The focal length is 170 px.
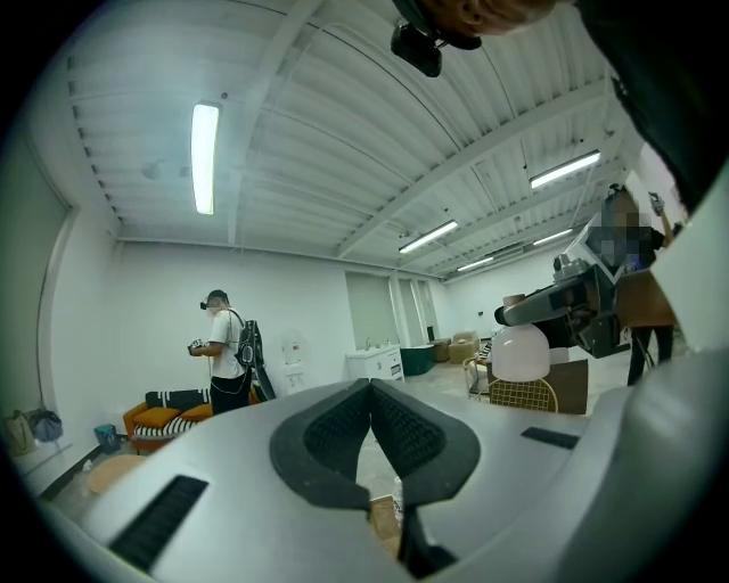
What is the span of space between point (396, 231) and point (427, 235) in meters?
0.648

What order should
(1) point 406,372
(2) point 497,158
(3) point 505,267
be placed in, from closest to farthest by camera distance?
(2) point 497,158
(1) point 406,372
(3) point 505,267

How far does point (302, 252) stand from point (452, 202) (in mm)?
2755

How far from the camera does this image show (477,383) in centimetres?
163.5

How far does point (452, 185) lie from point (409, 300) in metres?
3.464

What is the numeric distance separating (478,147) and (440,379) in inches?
147.86

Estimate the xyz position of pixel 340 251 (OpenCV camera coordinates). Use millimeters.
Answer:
(-578, -851, 3379)

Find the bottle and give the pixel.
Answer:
(521,353)

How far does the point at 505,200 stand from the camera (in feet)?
8.084

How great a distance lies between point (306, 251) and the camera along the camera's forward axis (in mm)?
3059

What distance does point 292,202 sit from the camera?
203.3cm

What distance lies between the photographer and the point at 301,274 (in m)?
3.083

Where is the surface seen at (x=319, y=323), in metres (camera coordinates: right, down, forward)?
(-0.901, 0.562, 3.057)

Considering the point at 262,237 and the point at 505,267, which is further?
the point at 505,267

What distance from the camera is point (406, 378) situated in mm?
3544

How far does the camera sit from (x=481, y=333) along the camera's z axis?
531.3 centimetres

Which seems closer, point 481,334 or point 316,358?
point 316,358

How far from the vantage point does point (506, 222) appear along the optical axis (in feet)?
10.511
